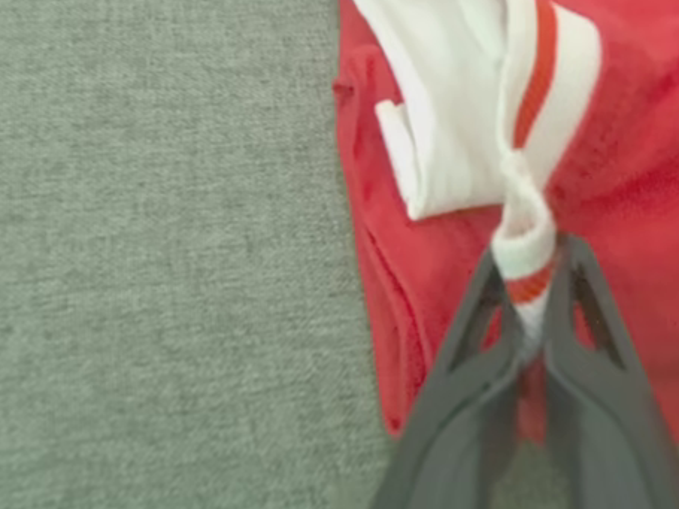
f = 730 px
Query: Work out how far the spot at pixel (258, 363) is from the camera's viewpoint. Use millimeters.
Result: Roughly 134 millimeters from the viewpoint.
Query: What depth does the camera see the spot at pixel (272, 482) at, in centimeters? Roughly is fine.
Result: Estimated at 12 centimeters.
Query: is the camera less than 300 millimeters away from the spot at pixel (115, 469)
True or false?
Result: True.
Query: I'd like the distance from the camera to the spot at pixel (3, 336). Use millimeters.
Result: It's about 138 millimeters away.
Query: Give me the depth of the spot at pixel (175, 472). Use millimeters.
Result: 126 millimeters.
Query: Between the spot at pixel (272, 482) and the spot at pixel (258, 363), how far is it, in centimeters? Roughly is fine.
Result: Roughly 2 centimeters.
